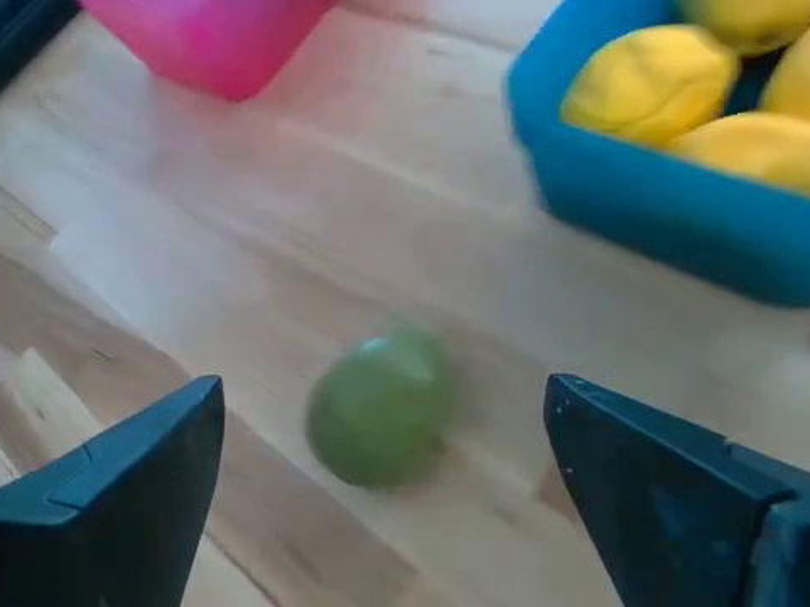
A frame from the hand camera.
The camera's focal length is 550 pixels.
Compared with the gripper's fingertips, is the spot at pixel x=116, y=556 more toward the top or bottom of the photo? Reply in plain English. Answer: The spot at pixel x=116, y=556 is closer to the bottom edge than the gripper's fingertips.
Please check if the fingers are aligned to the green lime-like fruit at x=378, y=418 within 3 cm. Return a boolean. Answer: false
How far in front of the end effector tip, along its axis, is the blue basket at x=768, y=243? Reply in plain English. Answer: Roughly 6 cm.
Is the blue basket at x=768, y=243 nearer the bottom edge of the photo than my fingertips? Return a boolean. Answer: False.
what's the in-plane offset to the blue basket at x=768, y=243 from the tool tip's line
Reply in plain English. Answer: 11 cm right and 2 cm up.
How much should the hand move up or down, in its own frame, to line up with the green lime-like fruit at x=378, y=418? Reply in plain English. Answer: Go 4 cm down.
